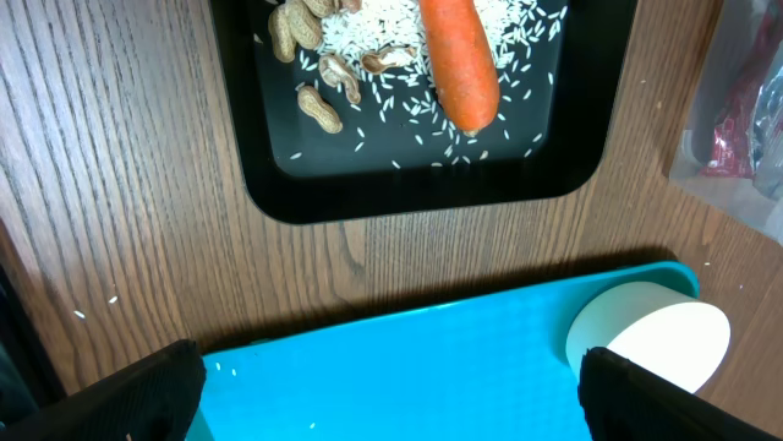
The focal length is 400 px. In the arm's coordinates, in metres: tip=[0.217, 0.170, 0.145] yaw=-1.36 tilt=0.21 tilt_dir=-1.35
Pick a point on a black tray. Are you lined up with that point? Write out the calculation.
Black tray: at (346, 184)
Spot straight below the gripper: (336, 166)
Offset right in the picture ≈ 0.005 m
Offset up in the picture ≈ -0.009 m
Picture right, in the arm's axes = (cos(yaw), sin(yaw)) = (cos(-1.36), sin(-1.36)) = (0.209, -0.978)
Picture up, in the arm's axes = (-sin(yaw), cos(yaw)) = (0.978, 0.209)
Move = offset right × picture right + offset up × picture up = 0.005 × (0.209, -0.978) + (-0.009) × (0.978, 0.209) = (-0.008, -0.007) m
Goal = tip + move = (0.217, 0.170) + (-0.008, -0.007) = (0.209, 0.163) m
Distance to move = √((-0.008)² + (-0.007)²) = 0.011 m
Lined up (within 0.02 m)? 0.011 < 0.02, so yes
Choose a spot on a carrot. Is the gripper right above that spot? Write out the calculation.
Carrot: at (460, 53)
Spot straight below the gripper: (336, 166)
Offset right in the picture ≈ 0.058 m
Offset up in the picture ≈ 0.062 m
Picture right, in the arm's axes = (cos(yaw), sin(yaw)) = (cos(-1.36), sin(-1.36)) = (0.209, -0.978)
Picture up, in the arm's axes = (-sin(yaw), cos(yaw)) = (0.978, 0.209)
Move = offset right × picture right + offset up × picture up = 0.058 × (0.209, -0.978) + 0.062 × (0.978, 0.209) = (0.073, -0.044) m
Goal = tip + move = (0.217, 0.170) + (0.073, -0.044) = (0.290, 0.126) m
Distance to move = √(0.073² + (-0.044)²) = 0.085 m
Lined up (within 0.02 m)? 0.085 ≥ 0.02, so no
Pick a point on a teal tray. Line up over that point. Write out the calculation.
Teal tray: at (449, 371)
Spot straight below the gripper: (336, 166)
Offset right in the picture ≈ 0.082 m
Offset up in the picture ≈ -0.178 m
Picture right, in the arm's axes = (cos(yaw), sin(yaw)) = (cos(-1.36), sin(-1.36)) = (0.209, -0.978)
Picture up, in the arm's axes = (-sin(yaw), cos(yaw)) = (0.978, 0.209)
Move = offset right × picture right + offset up × picture up = 0.082 × (0.209, -0.978) + (-0.178) × (0.978, 0.209) = (-0.157, -0.117) m
Goal = tip + move = (0.217, 0.170) + (-0.157, -0.117) = (0.060, 0.053) m
Distance to move = √((-0.157)² + (-0.117)²) = 0.196 m
Lined up already (within 0.02 m)? 0.196 ≥ 0.02, so no
